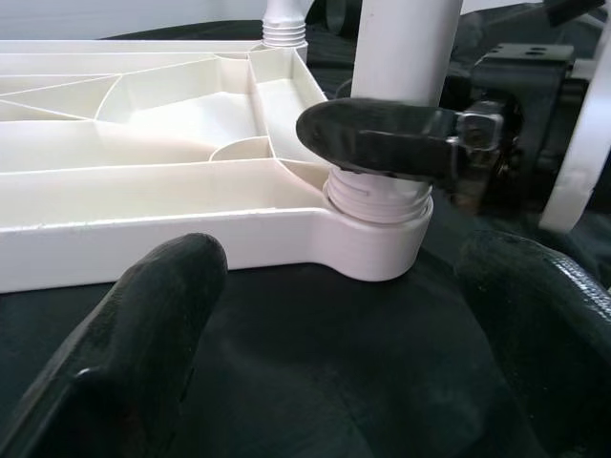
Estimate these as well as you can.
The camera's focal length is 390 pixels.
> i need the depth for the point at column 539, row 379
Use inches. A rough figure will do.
around 3 inches
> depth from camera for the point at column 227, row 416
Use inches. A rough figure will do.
around 5 inches
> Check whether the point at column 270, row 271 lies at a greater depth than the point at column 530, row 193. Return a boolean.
true
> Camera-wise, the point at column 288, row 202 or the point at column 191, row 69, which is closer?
the point at column 288, row 202
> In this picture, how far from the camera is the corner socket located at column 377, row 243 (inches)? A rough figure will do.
around 6 inches
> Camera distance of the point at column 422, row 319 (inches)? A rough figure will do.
around 6 inches
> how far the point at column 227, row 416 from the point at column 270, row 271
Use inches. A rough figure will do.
around 3 inches
